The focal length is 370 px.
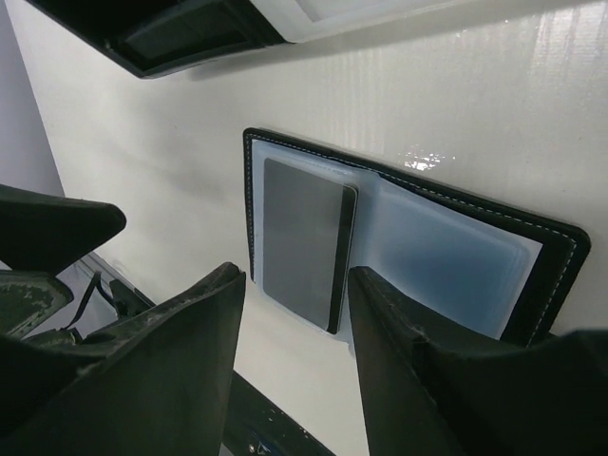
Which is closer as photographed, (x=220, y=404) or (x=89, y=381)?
(x=89, y=381)

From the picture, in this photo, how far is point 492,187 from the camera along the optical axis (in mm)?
129

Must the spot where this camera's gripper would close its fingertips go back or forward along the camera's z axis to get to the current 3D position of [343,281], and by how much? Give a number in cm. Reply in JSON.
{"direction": "forward", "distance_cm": 3.2}

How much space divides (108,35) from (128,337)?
6.88 inches

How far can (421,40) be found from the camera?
12.9 centimetres

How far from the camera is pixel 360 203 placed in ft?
0.521

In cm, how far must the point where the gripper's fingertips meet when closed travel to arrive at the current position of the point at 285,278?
6.2

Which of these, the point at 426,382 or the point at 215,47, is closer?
the point at 426,382

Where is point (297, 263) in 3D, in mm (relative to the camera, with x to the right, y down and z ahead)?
(-2, 20, 199)

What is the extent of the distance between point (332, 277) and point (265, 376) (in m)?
0.147

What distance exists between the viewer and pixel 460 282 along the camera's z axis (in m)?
0.137

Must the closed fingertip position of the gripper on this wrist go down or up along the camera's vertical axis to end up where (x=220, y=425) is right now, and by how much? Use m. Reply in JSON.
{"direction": "down", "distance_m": 0.041}

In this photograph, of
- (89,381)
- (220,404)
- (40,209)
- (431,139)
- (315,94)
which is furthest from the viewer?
(40,209)

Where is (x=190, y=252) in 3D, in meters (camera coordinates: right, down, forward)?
(-0.093, 0.023, 0.311)

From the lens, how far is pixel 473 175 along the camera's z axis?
132mm

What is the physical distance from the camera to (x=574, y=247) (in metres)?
0.114

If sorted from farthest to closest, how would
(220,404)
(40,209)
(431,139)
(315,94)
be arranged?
(40,209) → (315,94) → (431,139) → (220,404)

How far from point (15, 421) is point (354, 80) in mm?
149

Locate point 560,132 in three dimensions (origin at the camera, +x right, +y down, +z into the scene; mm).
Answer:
(78, -28, 110)

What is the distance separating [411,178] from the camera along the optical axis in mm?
146

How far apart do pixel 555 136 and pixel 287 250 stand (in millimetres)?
129

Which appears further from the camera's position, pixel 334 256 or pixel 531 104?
pixel 334 256

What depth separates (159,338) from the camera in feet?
0.237

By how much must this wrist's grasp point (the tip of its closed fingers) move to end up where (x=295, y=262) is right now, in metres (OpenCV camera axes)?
(-0.001, 0.001, 0.050)

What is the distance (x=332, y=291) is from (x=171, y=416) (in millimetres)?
126

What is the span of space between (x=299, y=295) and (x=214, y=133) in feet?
0.372

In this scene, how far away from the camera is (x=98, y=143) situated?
37.9 cm
